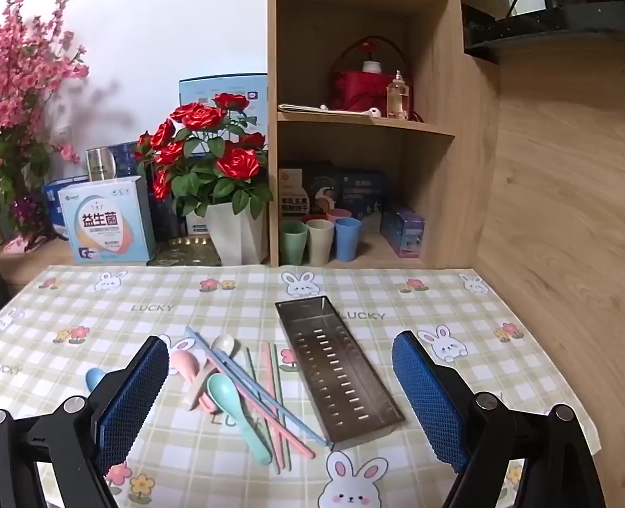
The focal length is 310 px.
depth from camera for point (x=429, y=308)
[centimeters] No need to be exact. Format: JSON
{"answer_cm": 61}
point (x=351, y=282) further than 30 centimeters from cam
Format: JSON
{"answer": true}
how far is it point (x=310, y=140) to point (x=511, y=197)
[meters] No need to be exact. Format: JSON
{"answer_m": 0.62}
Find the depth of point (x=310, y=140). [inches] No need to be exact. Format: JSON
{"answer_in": 37}
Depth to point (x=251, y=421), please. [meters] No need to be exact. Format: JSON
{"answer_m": 0.35}
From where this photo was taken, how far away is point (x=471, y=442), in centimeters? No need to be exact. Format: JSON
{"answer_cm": 6}
